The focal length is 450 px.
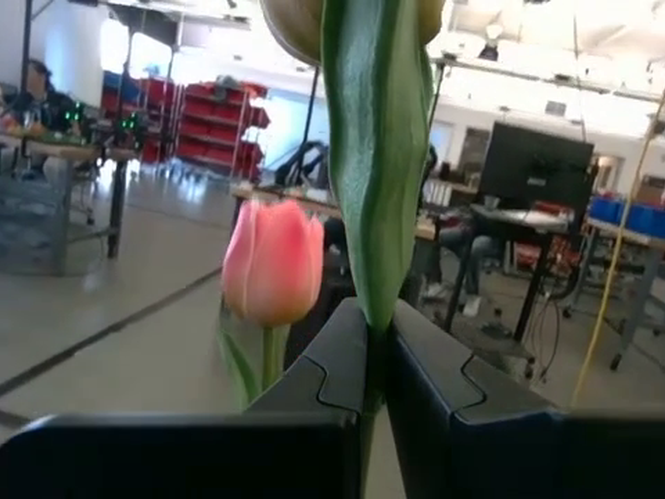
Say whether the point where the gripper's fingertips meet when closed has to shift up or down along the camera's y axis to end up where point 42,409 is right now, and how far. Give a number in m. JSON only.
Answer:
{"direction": "down", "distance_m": 0.589}

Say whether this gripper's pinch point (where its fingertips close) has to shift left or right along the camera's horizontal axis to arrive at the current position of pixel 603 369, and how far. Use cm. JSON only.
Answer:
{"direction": "right", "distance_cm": 188.9}

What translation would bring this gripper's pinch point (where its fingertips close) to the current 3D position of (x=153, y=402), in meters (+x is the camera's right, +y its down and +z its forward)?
(-0.755, 0.617, 1.763)

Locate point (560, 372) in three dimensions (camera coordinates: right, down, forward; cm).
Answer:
(149.8, 80.5, 292.6)

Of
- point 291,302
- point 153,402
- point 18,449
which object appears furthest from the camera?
point 153,402

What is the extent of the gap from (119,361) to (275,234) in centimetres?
226.9

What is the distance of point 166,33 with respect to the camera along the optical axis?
525.0cm

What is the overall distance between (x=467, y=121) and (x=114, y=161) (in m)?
3.55

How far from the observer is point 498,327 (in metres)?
3.16

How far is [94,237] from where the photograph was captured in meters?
3.23

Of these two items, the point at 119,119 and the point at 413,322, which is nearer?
the point at 413,322

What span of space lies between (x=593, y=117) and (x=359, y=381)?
5.71m

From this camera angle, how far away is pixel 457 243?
3091 mm

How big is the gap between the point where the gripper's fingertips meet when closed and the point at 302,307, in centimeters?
5.9

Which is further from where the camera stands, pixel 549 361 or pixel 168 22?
pixel 168 22

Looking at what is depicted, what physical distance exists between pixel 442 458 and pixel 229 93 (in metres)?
5.91

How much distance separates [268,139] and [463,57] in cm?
241.6

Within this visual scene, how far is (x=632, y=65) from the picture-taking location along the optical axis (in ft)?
15.56

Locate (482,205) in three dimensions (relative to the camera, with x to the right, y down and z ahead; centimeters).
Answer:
(96.8, -28.2, 287.7)

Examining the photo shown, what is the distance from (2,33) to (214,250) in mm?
2629

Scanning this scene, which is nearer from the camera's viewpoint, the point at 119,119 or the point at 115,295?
the point at 115,295

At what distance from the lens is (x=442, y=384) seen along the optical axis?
0.213 ft

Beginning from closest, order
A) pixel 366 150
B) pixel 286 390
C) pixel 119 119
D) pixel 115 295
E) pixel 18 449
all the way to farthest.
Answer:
pixel 18 449 → pixel 286 390 → pixel 366 150 → pixel 115 295 → pixel 119 119

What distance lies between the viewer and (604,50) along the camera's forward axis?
4719 mm

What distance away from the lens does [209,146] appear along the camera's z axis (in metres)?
5.64

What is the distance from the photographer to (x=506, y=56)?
480.9 centimetres

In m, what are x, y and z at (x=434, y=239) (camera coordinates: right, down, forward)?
(0.564, -0.058, 2.486)
